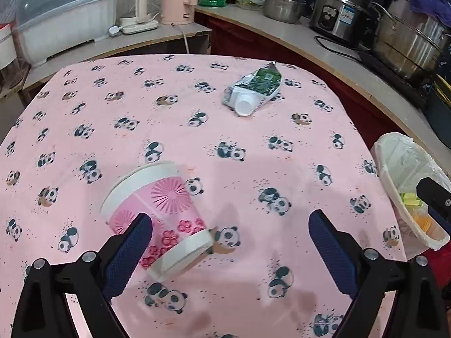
1. Set the gripper width for the white cap near <245, 103>: how wide is it (centimetres)? Digits only.
3.1
2. dist the big steel pot near <340, 6> to the white cap near <245, 103> (centimetres)? Digits only.
69.1
3. Where along the depth axis is the big steel pot near <340, 6>, counting from the camera (centimetres)? Digits only.
54.6
